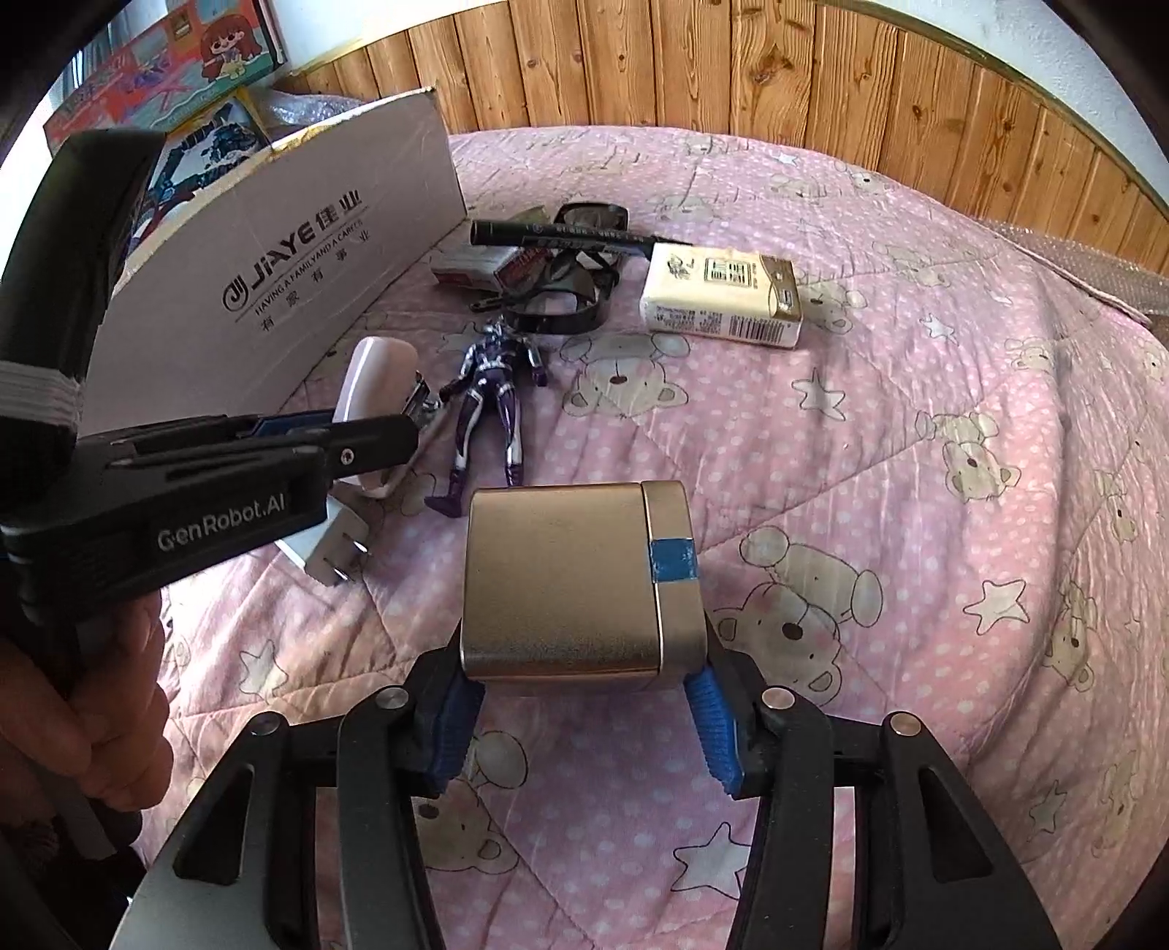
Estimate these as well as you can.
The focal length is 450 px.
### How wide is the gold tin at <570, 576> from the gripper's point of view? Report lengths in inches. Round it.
2

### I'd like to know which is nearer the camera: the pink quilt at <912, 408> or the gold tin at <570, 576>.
gold tin

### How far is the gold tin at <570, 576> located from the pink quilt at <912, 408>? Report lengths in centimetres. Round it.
19

